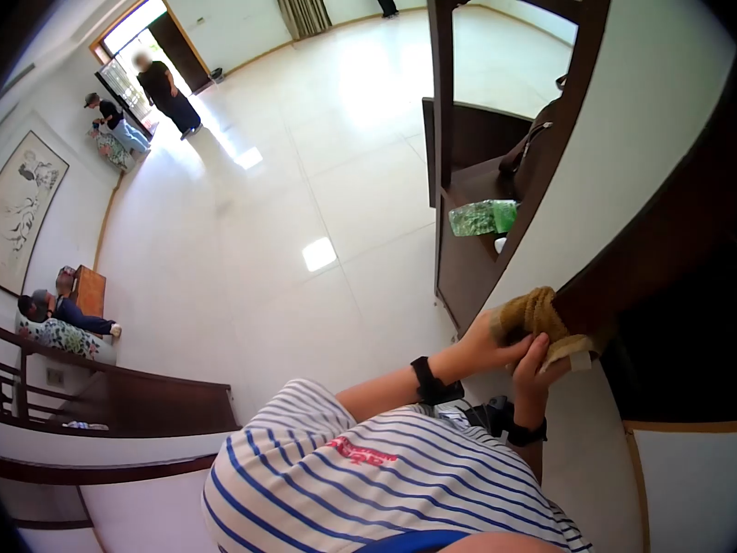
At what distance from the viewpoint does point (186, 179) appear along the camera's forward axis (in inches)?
111.34

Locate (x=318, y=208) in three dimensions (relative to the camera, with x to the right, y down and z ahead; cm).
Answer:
(-33.2, -44.9, 182.6)

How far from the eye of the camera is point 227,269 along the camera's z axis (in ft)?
5.990

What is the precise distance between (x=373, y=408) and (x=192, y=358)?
176.2cm

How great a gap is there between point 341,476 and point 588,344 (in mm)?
253

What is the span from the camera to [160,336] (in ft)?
5.600

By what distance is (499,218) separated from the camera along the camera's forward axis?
57.2 cm

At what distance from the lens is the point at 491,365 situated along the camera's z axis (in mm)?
318

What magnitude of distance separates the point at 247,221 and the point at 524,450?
209.8 cm

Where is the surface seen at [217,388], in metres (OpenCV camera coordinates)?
(-0.884, 0.629, 1.383)

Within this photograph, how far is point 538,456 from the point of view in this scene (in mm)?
306

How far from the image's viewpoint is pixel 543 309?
268 millimetres

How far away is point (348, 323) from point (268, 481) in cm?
139.0

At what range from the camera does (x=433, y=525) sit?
5.40 inches

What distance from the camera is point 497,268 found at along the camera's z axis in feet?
1.829

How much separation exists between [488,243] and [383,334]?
0.971 m

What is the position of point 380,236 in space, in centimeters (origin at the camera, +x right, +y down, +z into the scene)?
(6.5, -22.4, 159.6)
